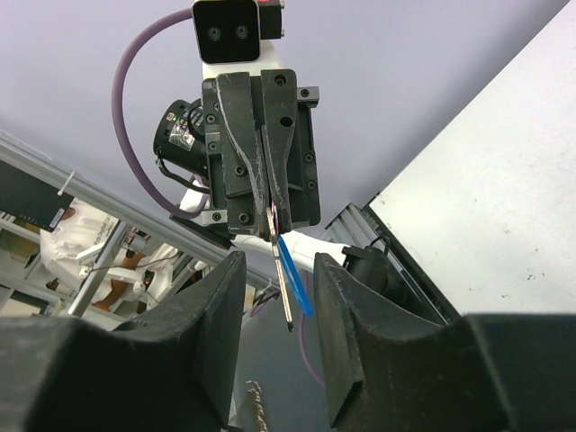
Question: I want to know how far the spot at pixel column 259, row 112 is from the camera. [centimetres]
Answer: about 21.4 cm

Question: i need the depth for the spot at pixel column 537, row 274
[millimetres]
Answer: about 482 mm

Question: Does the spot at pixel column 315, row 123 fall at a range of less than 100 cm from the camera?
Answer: yep

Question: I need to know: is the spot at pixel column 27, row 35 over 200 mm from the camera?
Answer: yep

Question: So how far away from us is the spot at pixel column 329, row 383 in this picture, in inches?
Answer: about 3.6 in

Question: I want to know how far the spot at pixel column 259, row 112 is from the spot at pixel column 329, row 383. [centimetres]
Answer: about 16.4 cm

